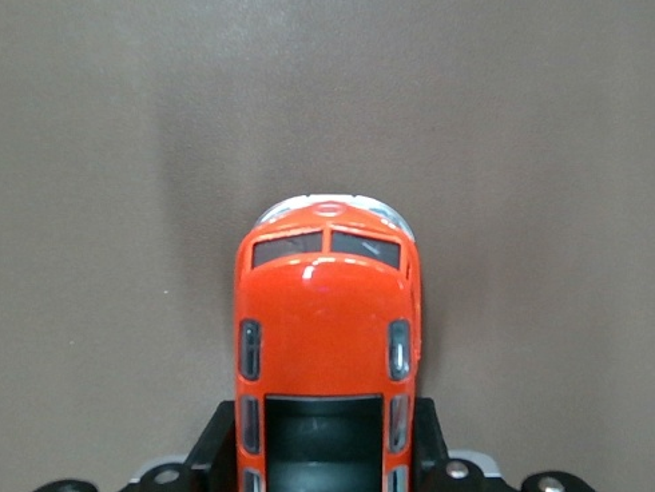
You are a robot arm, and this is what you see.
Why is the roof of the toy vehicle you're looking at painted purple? It isn't purple; it's orange-red.
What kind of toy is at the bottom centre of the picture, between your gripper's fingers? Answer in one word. Vehicle
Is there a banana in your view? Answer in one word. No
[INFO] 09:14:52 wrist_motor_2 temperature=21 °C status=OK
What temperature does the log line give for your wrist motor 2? 21 °C
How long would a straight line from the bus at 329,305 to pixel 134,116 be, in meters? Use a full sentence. The 3D distance between the bus at 329,305 and pixel 134,116 comes to 0.093 metres.
